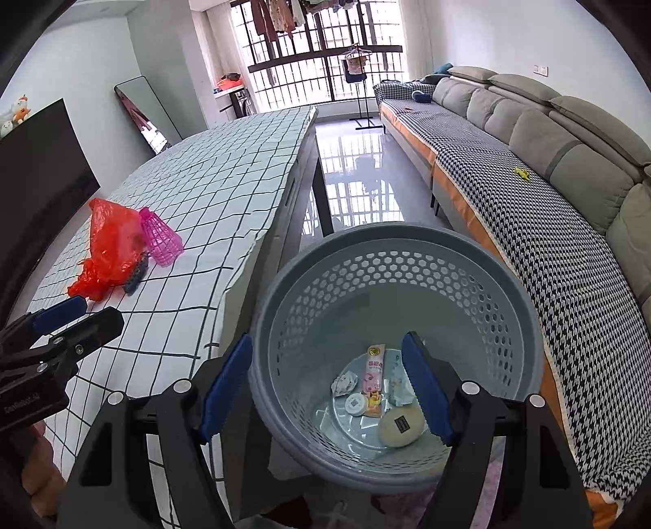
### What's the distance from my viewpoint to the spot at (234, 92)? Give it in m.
2.352 m

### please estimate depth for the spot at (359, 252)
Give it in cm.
29.3 cm

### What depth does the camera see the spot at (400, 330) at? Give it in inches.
15.0 in

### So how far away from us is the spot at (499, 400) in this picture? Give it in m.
0.064 m

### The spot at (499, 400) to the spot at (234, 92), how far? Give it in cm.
352.4 cm

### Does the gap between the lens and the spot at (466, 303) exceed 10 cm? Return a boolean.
true

